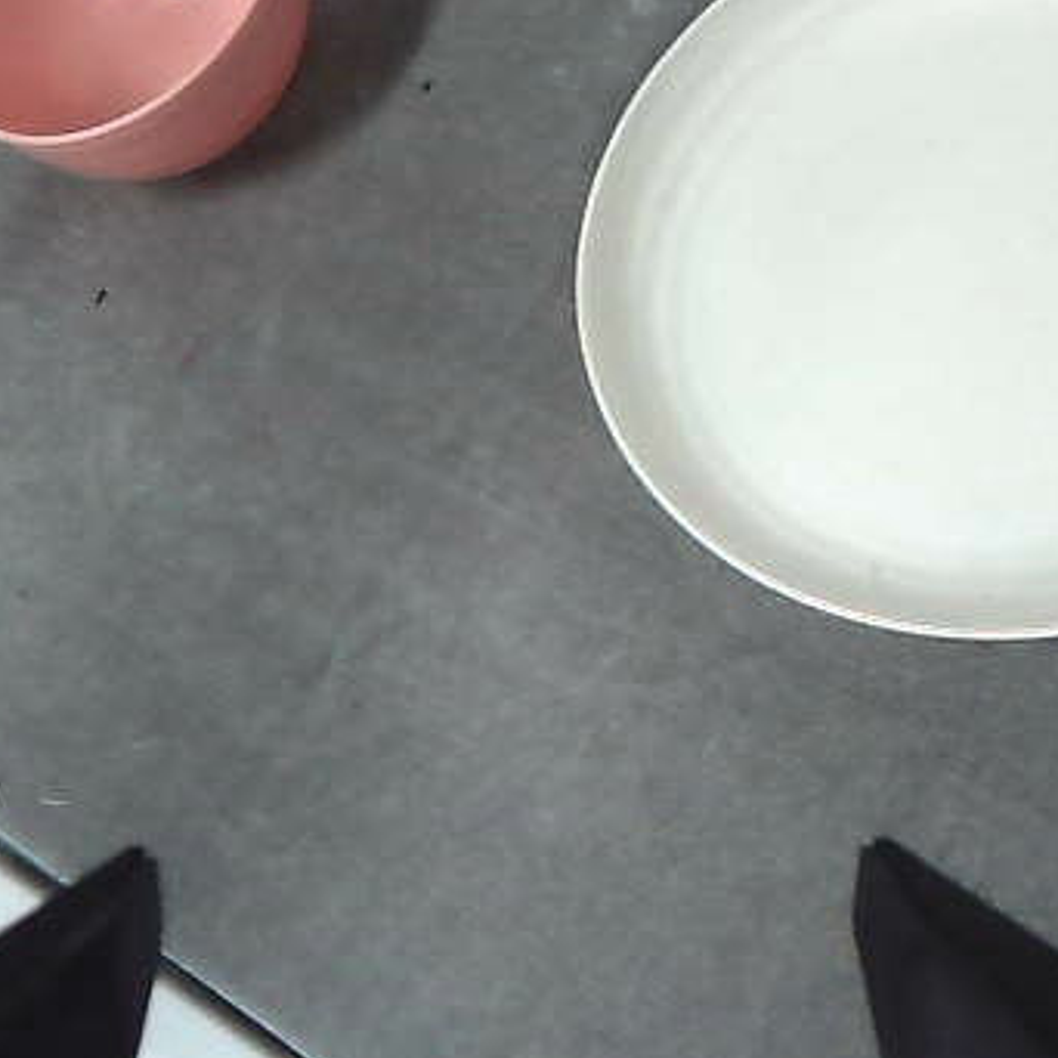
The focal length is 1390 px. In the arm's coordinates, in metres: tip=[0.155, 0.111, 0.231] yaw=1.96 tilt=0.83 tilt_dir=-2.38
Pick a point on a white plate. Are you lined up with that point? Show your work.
White plate: pixel (1025, 252)
Where the gripper would land, going straight down: (860, 1036)
Error right in the image ≈ 0.058 m
Error up in the image ≈ 0.186 m
Image right, in the arm's axes = (cos(yaw), sin(yaw)) = (cos(1.96), sin(1.96)) = (-0.379, 0.925)
Image up, in the arm's axes = (-sin(yaw), cos(yaw)) = (-0.925, -0.379)
Move = error right · image right + error up · image up = 0.058 · (-0.379, 0.925) + 0.186 · (-0.925, -0.379) = (-0.194, -0.017) m
Goal = tip + move = (0.155, 0.111) + (-0.194, -0.017) = (-0.039, 0.094) m
Distance to move = √((-0.194)² + (-0.017)²) = 0.195 m
Lined up (within 0.02 m)? 0.195 ≥ 0.02, so no
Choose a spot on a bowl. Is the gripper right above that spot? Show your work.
Bowl: pixel (119, 1)
Where the gripper would land, going straight down: (860, 1036)
Error right in the image ≈ -0.222 m
Error up in the image ≈ 0.343 m
Image right, in the arm's axes = (cos(yaw), sin(yaw)) = (cos(1.96), sin(1.96)) = (-0.379, 0.925)
Image up, in the arm's axes = (-sin(yaw), cos(yaw)) = (-0.925, -0.379)
Move = error right · image right + error up · image up = -0.222 · (-0.379, 0.925) + 0.343 · (-0.925, -0.379) = (-0.233, -0.335) m
Goal = tip + move = (0.155, 0.111) + (-0.233, -0.335) = (-0.078, -0.224) m
Distance to move = √((-0.233)² + (-0.335)²) = 0.408 m
Lined up (within 0.02 m)? 0.408 ≥ 0.02, so no
